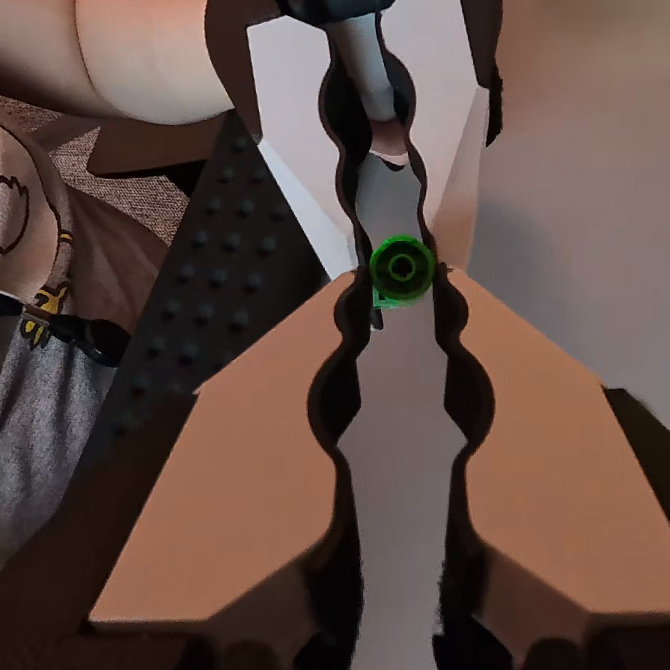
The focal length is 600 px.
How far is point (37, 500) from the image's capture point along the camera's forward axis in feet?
1.197

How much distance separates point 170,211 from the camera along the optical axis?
1.415 metres

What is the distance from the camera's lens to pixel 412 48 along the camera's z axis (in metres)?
0.172

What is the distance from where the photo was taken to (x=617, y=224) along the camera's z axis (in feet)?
0.874

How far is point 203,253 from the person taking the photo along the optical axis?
343mm

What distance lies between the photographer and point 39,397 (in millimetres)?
365

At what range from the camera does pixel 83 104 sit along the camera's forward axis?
436 mm
